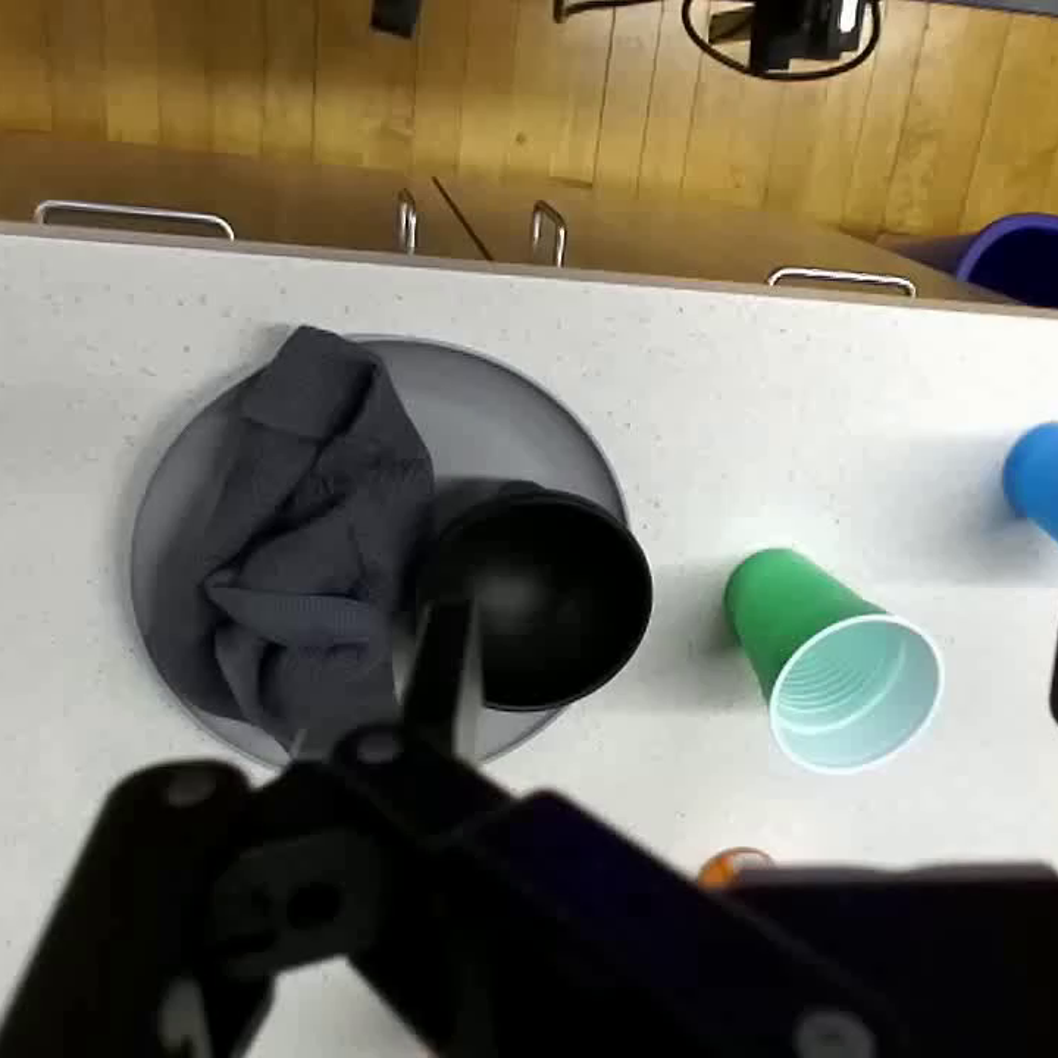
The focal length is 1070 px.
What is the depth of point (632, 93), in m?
1.345
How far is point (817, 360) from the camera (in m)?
0.586
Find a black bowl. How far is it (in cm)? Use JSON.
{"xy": [534, 556], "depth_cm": 56.7}
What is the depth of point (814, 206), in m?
1.452
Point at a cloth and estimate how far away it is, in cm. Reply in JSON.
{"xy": [285, 553], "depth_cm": 52.0}
